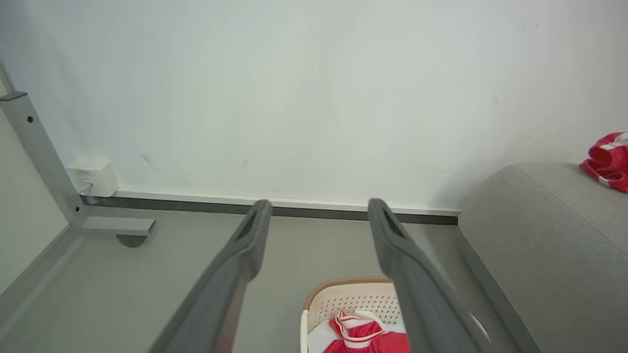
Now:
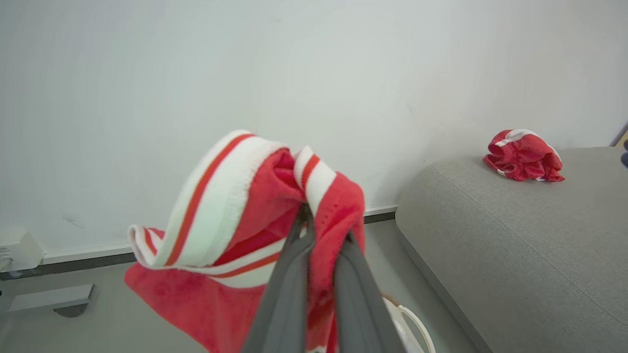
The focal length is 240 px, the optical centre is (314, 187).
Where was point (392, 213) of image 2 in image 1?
[454, 217]
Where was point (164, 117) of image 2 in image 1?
[245, 72]
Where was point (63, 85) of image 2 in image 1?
[166, 27]
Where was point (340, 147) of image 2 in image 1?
[410, 130]
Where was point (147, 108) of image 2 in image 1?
[233, 60]
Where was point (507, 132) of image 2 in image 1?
[617, 135]
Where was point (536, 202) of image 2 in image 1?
out of view
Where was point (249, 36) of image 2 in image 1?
out of view
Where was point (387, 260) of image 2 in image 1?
[440, 264]
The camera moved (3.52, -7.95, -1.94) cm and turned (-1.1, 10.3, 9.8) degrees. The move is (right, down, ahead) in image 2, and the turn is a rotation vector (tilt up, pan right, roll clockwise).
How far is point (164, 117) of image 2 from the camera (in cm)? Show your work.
In image 1: (245, 72)
Lens distortion: small
Without the rotation = (245, 72) rotated by (1.1, -10.3, -9.8) degrees = (173, 75)
Disparity in y = 75 − 117 = -42 px
Pixels from centre = 75 − 187 = -112 px
Depth = (focal length × move down − pixels from centre × move ahead) ÷ disparity = (240 × (-7.95) − (-112) × (-1.94)) ÷ (-42) = (-1908 − 217.28) ÷ (-42) = -2125.28 ÷ (-42) = 50.6 cm
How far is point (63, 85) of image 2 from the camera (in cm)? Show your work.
In image 1: (166, 27)
Lens distortion: too large to triangulate
Estimated depth ≈ 41.4 cm
